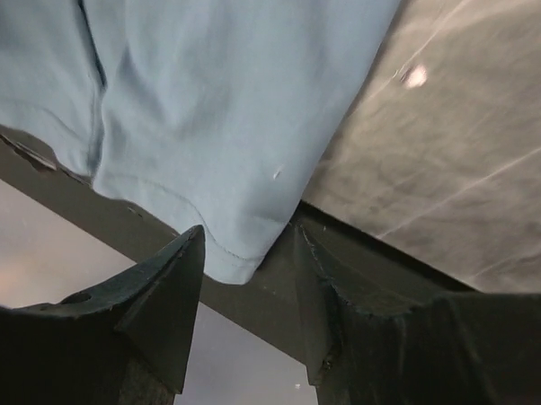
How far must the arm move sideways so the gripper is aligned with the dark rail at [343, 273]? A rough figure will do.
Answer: Right: 0.03 m.
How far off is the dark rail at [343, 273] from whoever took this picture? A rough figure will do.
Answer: 0.09 m.
